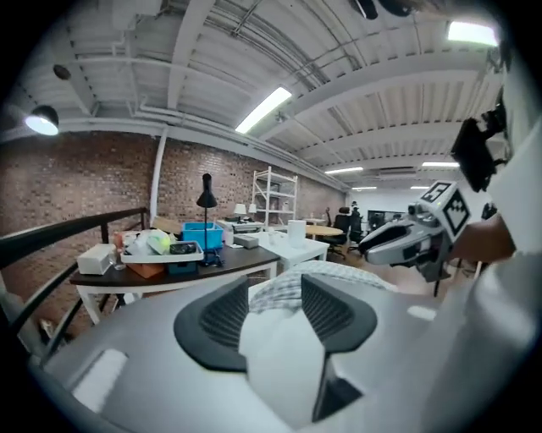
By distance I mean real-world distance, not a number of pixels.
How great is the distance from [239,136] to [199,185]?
1.342 m

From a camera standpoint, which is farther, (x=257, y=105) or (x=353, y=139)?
(x=353, y=139)

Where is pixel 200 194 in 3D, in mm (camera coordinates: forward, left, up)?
(2425, 1535, 412)

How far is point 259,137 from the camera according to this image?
8.505ft

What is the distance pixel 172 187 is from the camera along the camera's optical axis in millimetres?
2064

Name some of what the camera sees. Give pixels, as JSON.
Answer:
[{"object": "brick wall", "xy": [102, 178]}]

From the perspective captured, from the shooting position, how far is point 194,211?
2360mm

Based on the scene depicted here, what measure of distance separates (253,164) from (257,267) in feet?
9.709

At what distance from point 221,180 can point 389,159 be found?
4.877 m

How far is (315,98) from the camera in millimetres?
1481

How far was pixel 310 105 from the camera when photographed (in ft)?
5.131

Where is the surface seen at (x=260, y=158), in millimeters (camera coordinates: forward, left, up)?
(3260, 375, 1486)

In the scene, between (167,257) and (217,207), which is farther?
(217,207)

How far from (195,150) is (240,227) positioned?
1896 millimetres

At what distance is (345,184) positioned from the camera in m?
5.429

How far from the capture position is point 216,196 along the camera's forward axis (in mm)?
2646

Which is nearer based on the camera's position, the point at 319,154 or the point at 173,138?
the point at 173,138

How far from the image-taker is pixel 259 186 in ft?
10.853
